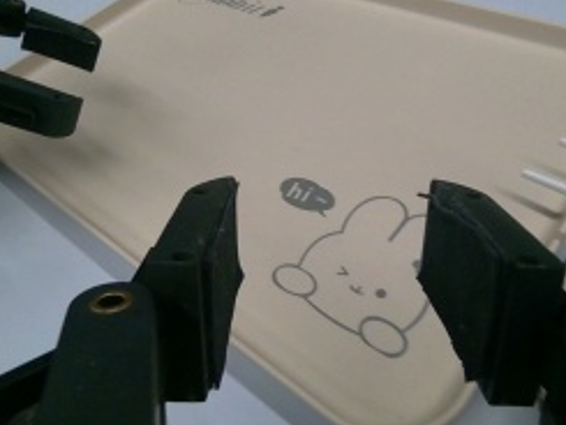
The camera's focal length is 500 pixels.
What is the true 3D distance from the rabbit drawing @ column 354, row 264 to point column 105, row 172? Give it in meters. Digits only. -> 0.163
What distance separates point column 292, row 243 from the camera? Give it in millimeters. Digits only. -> 241
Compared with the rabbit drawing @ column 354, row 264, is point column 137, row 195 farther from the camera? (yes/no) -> yes
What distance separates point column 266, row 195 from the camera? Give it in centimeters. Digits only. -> 26.5
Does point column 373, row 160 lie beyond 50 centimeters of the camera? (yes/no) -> no
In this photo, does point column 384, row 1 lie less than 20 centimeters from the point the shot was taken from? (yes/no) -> no
